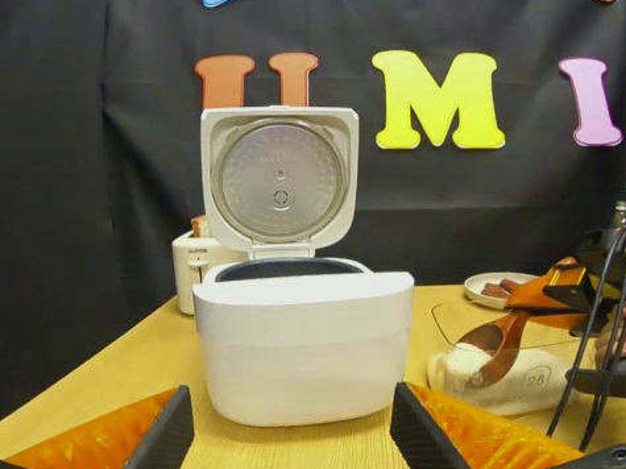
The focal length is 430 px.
How far away from the viewer does pixel [203, 36] sit, in cm? No need to be exact. -> 96 centimetres
Depth difference? pixel [377, 194] vs. pixel [517, 384]. In cm, please. No need to be exact. -> 65 centimetres
Pixel [20, 308] or pixel [276, 459]: which one is farther away from the camera? -> pixel [20, 308]
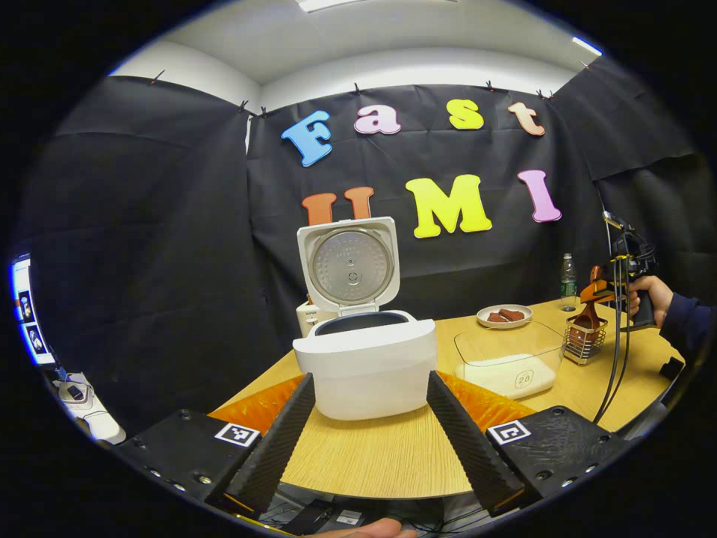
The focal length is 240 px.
How far away from the viewer does pixel [544, 385] sit, in cm? No need to be exact. -> 26 centimetres
Pixel [562, 337] or pixel [314, 163]: which one is farther away from the camera? -> pixel [314, 163]
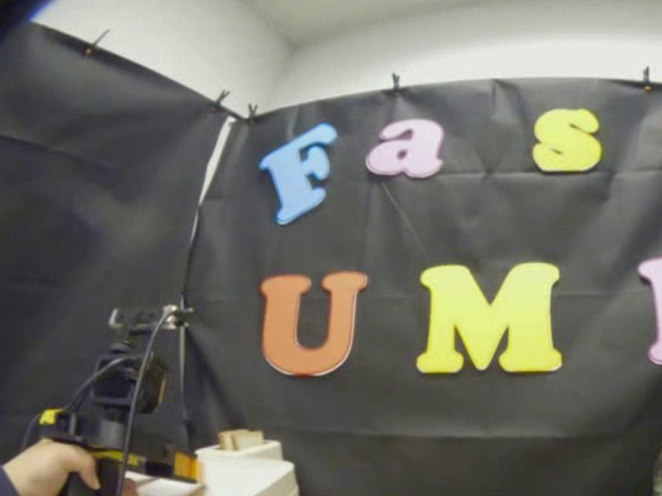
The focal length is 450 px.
How far away from the viewer does pixel [644, 39] sit, in cm? No need to be exact. -> 123 centimetres
Pixel [513, 212] or pixel [254, 215]: which one is farther away from the camera? -> pixel [254, 215]
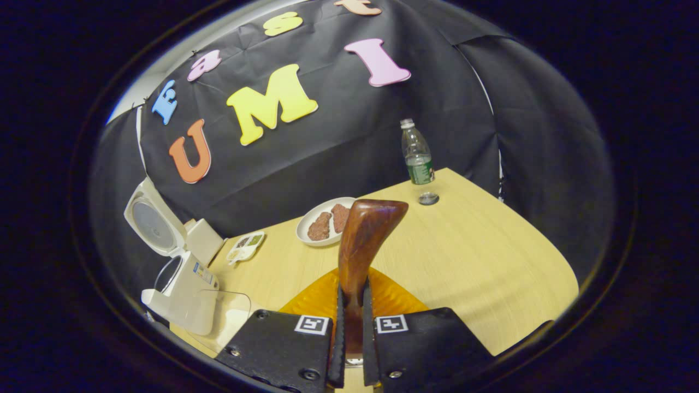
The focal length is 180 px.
How far away from the viewer does pixel [380, 327] sit, in cm? No need to be exact. -> 5 centimetres
Pixel [422, 116] or pixel [320, 201]: which one is farther away from the camera? -> pixel [320, 201]
